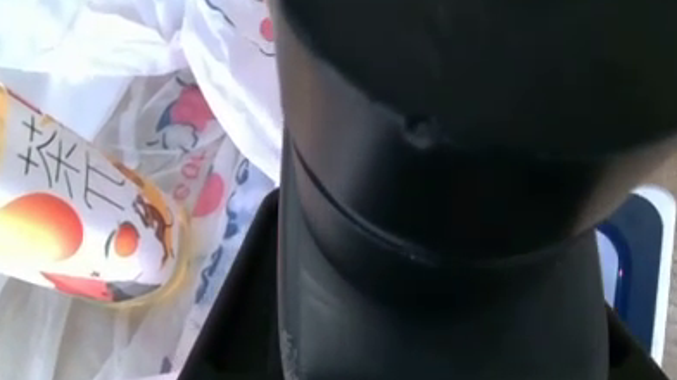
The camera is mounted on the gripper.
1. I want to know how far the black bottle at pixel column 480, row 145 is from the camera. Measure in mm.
roughly 41 millimeters
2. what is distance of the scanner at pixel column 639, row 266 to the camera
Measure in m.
roughly 0.164 meters
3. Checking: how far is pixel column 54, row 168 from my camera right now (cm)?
roughly 23.1 centimeters
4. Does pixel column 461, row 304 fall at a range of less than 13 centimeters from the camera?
yes
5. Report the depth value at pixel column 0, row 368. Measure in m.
roughly 0.322 meters
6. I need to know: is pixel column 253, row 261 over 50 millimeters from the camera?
yes
